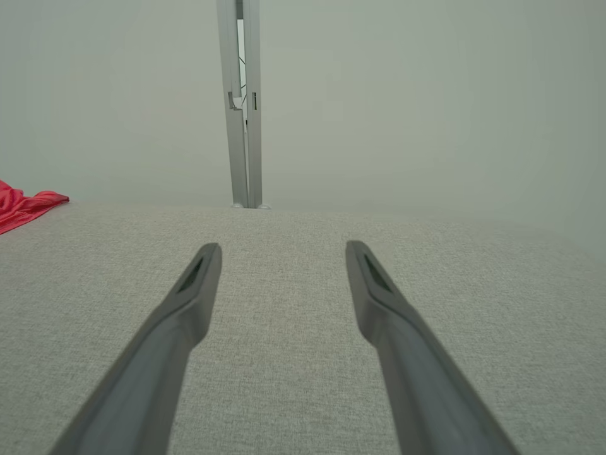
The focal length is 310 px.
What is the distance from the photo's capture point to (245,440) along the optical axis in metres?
0.186

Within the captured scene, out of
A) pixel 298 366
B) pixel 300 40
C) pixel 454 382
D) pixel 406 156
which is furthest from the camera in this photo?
pixel 406 156

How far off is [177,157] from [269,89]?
27.5cm

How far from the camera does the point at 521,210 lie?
769 mm

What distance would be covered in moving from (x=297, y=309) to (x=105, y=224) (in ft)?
0.973

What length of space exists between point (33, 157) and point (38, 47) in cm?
27.5

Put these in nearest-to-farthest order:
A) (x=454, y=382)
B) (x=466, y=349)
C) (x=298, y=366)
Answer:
(x=454, y=382)
(x=298, y=366)
(x=466, y=349)

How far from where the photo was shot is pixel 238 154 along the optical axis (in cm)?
72.4

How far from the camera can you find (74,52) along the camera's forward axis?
617 millimetres

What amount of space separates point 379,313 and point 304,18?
66.5 centimetres

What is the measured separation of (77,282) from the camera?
28.7cm

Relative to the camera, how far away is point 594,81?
0.634 metres

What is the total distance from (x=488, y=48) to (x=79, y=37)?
32.58 inches

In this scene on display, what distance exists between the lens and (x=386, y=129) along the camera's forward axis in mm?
691

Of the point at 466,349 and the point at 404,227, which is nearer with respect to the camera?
the point at 466,349

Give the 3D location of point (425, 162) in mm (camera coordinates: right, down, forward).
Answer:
(271, -144, 722)

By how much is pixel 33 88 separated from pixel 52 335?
28.74 inches

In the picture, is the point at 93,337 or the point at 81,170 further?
the point at 81,170

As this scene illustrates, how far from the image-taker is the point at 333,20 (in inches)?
23.50

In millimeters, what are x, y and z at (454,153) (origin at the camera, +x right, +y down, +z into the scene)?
(327, -162, 711)

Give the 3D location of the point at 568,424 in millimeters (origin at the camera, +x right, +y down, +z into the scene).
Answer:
(174, 129, 213)

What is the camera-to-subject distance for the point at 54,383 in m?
0.200

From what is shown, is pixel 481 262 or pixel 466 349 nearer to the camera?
pixel 466 349
